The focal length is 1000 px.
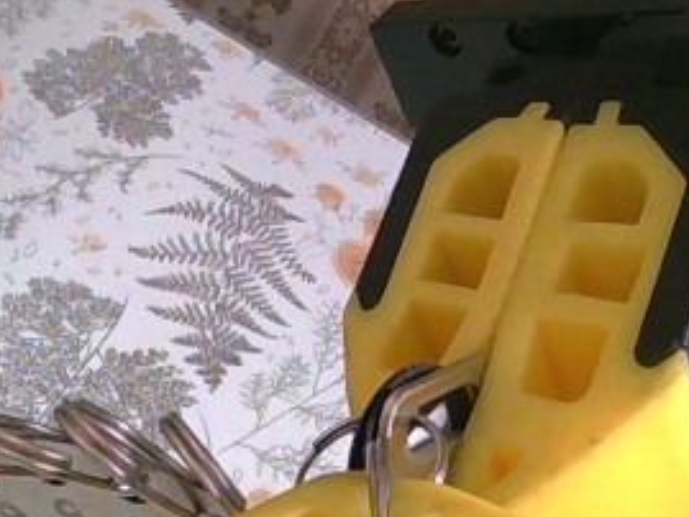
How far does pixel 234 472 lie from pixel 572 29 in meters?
0.347

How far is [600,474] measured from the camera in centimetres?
11.8

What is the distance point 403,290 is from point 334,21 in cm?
61.9

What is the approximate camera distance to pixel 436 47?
0.172 meters

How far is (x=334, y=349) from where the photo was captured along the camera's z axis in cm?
53.5

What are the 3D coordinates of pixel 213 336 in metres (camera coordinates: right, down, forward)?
(-0.065, 0.038, 0.506)

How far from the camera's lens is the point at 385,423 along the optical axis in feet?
0.383

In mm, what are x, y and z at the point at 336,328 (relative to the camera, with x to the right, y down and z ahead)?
(-4, 37, 546)

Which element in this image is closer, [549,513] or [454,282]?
[549,513]

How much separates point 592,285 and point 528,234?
0.011 meters

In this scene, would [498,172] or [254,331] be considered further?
[254,331]

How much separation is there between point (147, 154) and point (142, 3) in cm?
14.7

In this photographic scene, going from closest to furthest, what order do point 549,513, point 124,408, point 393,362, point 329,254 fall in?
point 549,513 < point 393,362 < point 124,408 < point 329,254

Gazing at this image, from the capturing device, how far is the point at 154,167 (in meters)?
0.565

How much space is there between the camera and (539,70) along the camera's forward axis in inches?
5.92

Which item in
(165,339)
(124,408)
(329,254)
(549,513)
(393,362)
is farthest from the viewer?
(329,254)

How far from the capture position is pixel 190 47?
0.652m

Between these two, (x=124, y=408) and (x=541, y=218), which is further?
(x=124, y=408)

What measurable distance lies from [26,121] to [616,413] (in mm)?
484

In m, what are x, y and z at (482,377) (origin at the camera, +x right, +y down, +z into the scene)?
(0.018, 0.015, 0.128)

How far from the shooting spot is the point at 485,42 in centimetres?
16.4

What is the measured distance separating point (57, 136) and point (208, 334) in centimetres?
14.4

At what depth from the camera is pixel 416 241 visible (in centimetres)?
14.3
